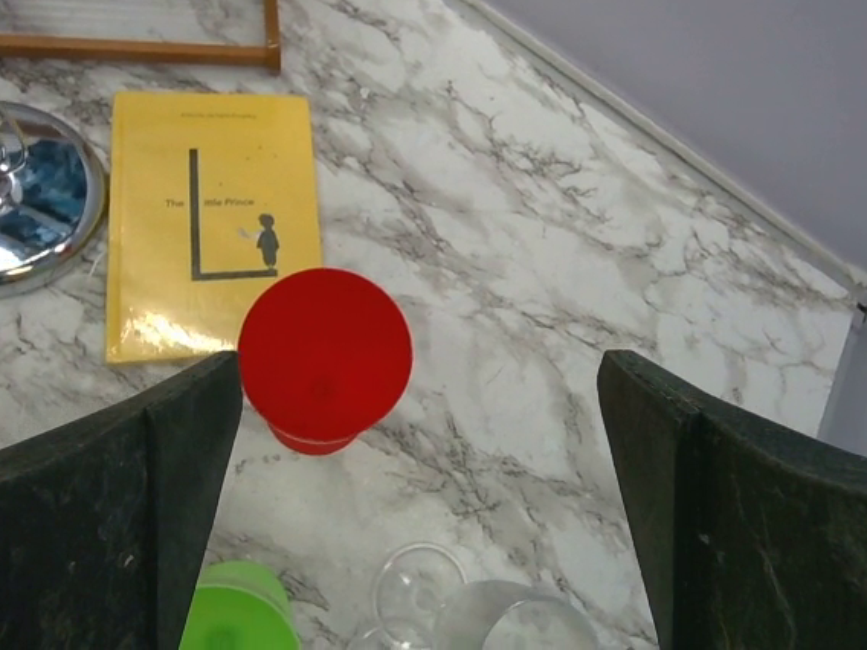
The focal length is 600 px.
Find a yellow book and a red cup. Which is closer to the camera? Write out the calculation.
Yellow book: pixel (212, 185), depth ≈ 45.6 cm
Red cup: pixel (325, 344), depth ≈ 28.6 cm
Depths: 28.6 < 45.6
Answer: red cup
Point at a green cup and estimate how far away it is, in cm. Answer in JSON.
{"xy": [240, 608], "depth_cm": 24.4}
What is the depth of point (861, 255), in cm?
61.7
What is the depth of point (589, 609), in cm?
43.7
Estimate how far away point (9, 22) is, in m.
0.472
